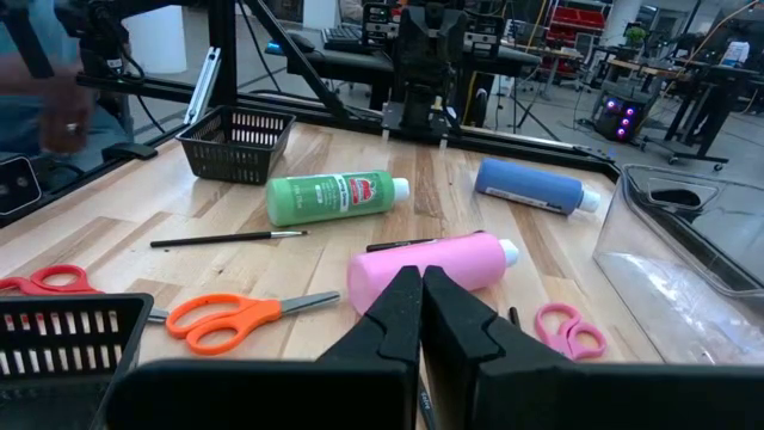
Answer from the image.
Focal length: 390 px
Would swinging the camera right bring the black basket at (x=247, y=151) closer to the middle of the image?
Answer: no
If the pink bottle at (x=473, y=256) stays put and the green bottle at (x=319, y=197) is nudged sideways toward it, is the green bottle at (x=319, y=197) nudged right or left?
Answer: right
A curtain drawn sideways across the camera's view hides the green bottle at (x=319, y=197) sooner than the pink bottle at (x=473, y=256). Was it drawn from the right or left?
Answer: left
